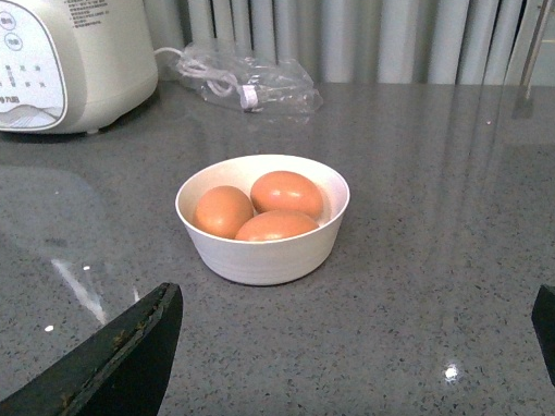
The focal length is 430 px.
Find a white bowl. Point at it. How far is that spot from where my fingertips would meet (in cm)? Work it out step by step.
Where the fingertips would meet: at (349, 297), depth ≈ 10.0 cm
White bowl: at (282, 260), depth ≈ 26.5 cm
Ahead = object depth − fingertip depth = 26.5 − 10.0 = 16.5 cm
Right of the fingertips ≈ -2.8 cm
Down from the fingertips ≈ 1.4 cm
Straight-line distance = √(ahead² + right² + down²) = √(16.5² + (-2.8)² + 1.4²) = 16.8 cm
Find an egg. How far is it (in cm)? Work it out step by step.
Pixel: (276, 224)
Edges: (238, 231), (311, 218)
Apparent span = √((311 − 238)² + (231 − 218)²) = 74 px
True span ≈ 4.7 cm
Distance = focal length × true span / apparent span = 430 × 4.7 / 74 = 27.3 cm
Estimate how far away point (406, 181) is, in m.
0.42
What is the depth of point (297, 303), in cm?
27.3
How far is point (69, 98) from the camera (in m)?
0.45
